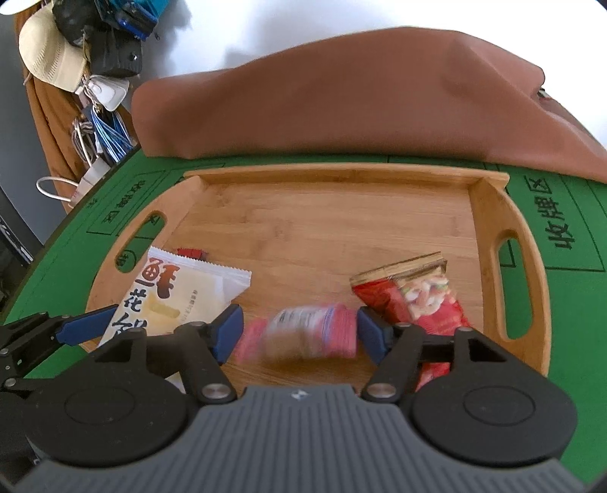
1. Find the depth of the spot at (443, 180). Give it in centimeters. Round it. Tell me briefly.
The camera is 24 cm from the spot at (443, 180).
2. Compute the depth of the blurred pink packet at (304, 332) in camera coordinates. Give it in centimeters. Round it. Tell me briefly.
15 cm, roughly.
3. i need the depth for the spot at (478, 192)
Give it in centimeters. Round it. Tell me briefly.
I'd estimate 22 cm.
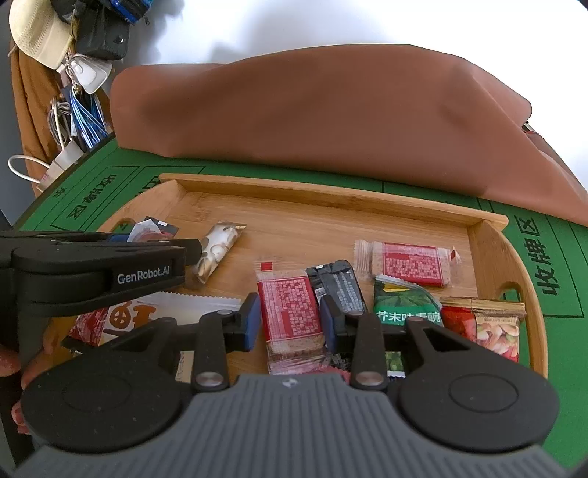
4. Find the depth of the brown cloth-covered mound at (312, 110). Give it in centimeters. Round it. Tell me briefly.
The camera is 31 cm from the brown cloth-covered mound at (312, 110).
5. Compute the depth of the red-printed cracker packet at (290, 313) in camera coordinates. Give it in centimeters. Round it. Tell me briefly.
14 cm, roughly.
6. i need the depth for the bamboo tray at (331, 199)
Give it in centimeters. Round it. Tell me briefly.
I'd estimate 25 cm.
